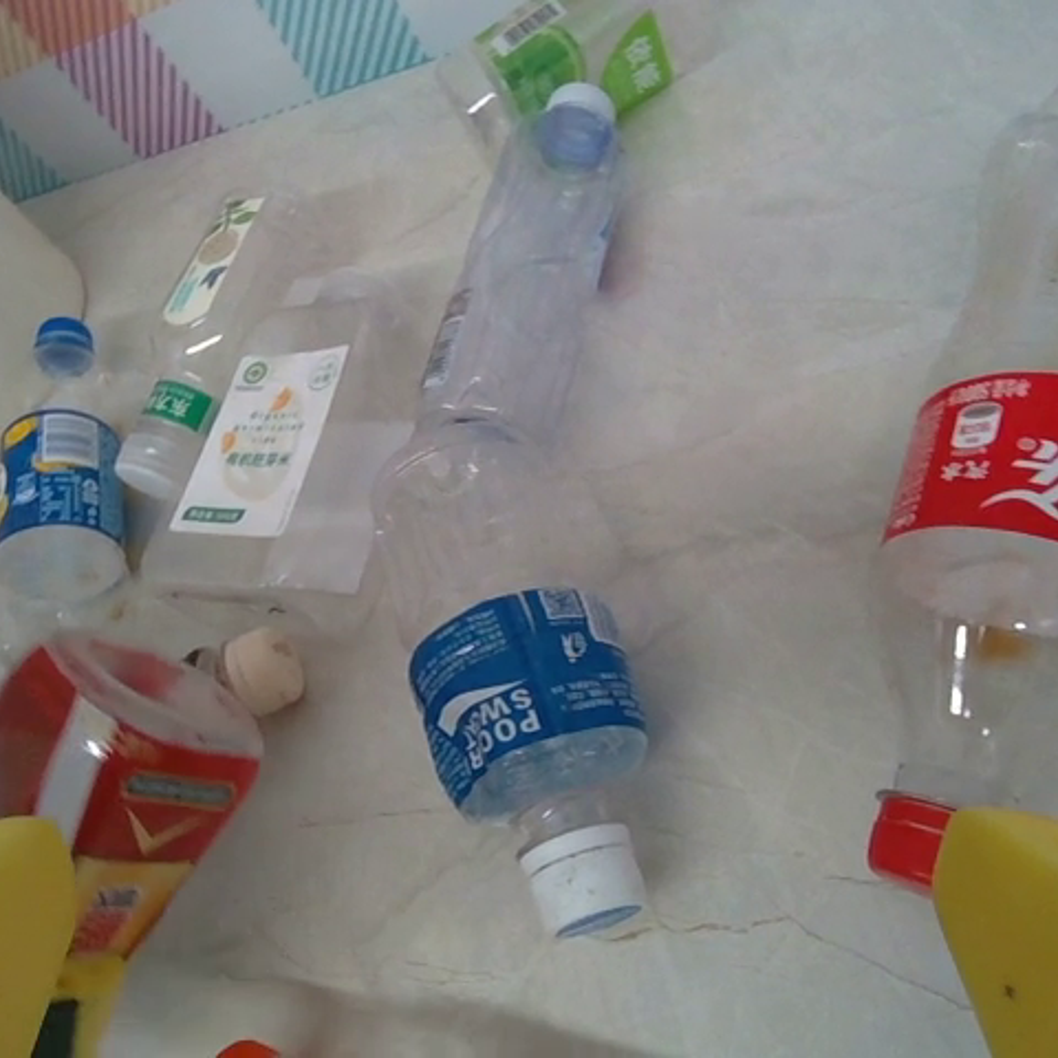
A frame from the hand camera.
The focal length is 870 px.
### To pan the camera from the blue-labelled bottle at [521, 695] toward the Coca-Cola bottle at [1028, 508], which way should it not turn, right or left?
left

### Putting the blue-labelled bottle at [521, 695] and the Coca-Cola bottle at [1028, 508] in a lunchbox without changing their sideways order in the image, on which side does the blue-labelled bottle at [521, 695] end up: left or right?
left

